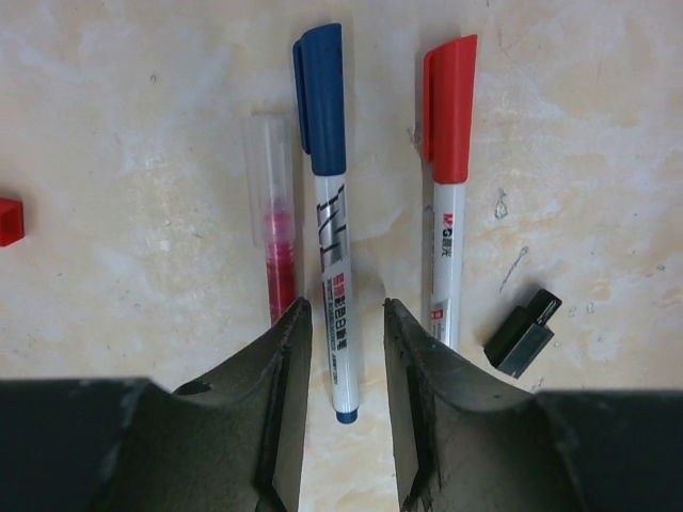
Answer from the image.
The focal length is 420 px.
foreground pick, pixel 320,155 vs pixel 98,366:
pixel 320,155
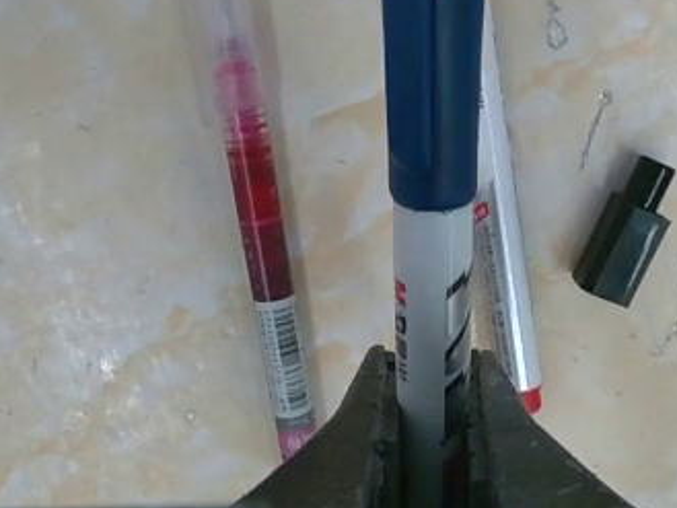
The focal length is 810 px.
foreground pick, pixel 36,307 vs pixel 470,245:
pixel 470,245
